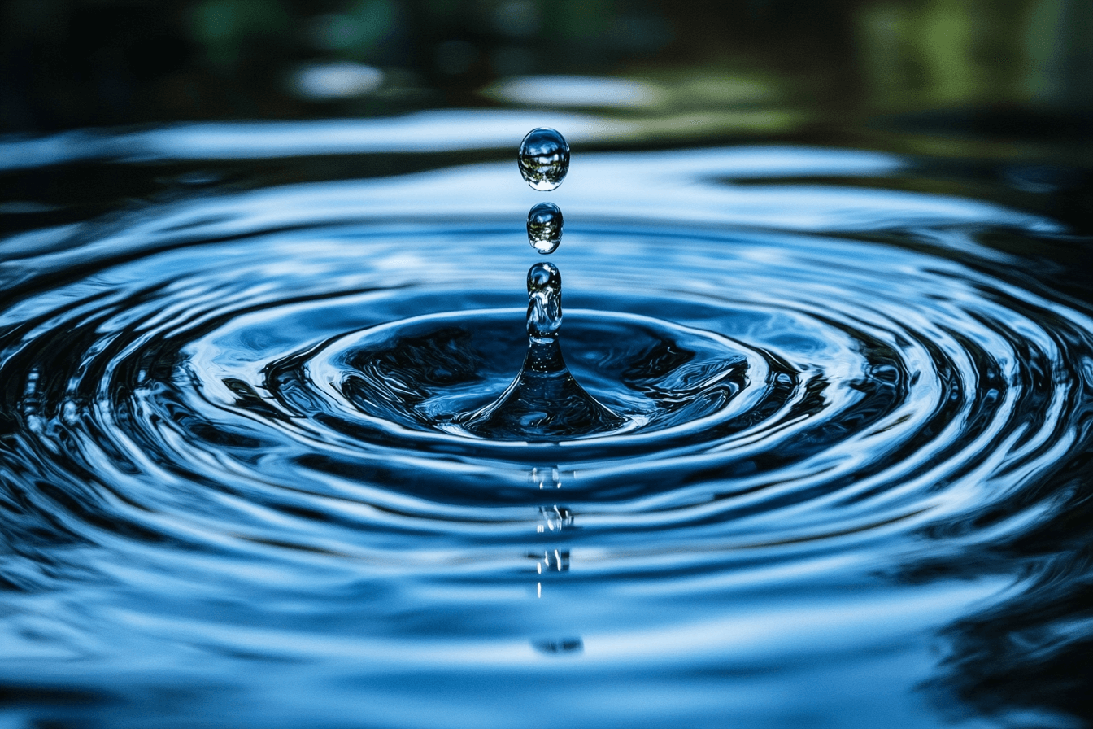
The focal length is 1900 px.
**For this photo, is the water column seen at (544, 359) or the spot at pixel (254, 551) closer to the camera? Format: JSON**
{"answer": "spot at pixel (254, 551)"}

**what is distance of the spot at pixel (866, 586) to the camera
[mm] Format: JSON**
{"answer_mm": 194}

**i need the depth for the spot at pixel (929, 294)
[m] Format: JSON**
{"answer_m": 0.279}

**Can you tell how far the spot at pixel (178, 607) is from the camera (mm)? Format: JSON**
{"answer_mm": 191}

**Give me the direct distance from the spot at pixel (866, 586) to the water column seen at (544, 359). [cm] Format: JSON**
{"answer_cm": 6.9}

